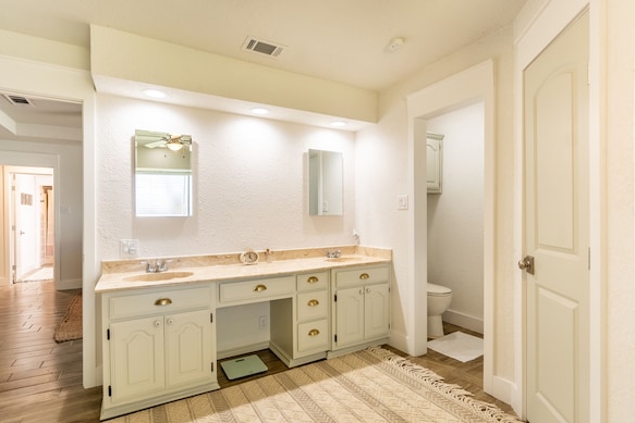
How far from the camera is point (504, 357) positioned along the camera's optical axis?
6.63ft

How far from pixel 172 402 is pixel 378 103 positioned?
3006 mm

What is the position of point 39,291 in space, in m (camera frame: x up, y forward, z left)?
(-1.30, 4.93, 4.48)

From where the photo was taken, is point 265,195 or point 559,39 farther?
point 265,195

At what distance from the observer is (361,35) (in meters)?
2.15

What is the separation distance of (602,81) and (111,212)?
281 cm

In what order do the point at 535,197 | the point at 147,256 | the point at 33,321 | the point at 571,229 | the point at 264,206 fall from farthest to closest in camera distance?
the point at 33,321
the point at 264,206
the point at 147,256
the point at 535,197
the point at 571,229

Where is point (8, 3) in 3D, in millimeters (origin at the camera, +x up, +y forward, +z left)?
(1183, 1768, 1763)

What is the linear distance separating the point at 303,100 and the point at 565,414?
8.55 ft

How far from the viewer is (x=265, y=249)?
9.34ft

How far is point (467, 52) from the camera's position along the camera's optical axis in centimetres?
229

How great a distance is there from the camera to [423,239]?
2730 mm

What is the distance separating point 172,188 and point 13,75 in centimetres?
117

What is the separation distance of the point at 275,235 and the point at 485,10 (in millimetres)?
2241

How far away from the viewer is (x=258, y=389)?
214cm

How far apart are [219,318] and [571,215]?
98.2 inches

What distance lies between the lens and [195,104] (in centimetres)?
252

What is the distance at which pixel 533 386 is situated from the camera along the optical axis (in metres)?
1.72

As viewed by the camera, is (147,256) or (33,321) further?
(33,321)

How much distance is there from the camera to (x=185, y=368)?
78.7 inches

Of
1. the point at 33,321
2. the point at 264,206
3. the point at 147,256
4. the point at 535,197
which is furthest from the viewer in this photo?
the point at 33,321

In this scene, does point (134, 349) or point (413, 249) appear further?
point (413, 249)

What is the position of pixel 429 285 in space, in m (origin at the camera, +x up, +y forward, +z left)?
(-0.79, 3.33, -1.19)
